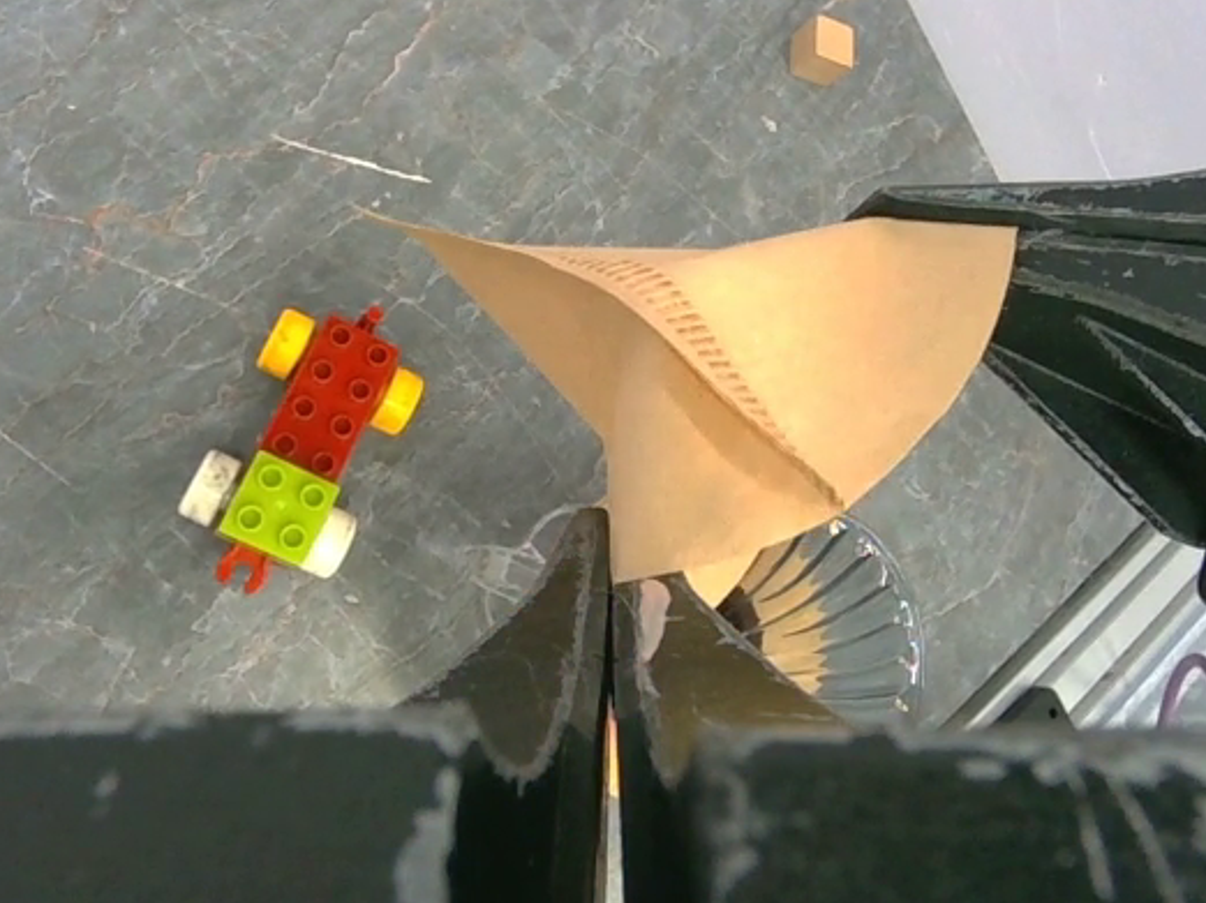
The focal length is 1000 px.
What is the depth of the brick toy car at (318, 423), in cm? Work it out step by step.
Actual size ≈ 11.2 cm
Opposite edges: (241, 567), (380, 310)
Size in the image = √((380 - 241)² + (567 - 310)²) = 292 px
Depth = focal length · actual size / size in the image = 1000 · 11.2 / 292 = 38.4 cm
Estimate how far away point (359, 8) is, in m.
0.45
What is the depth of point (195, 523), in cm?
38.4
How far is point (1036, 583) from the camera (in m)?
0.58
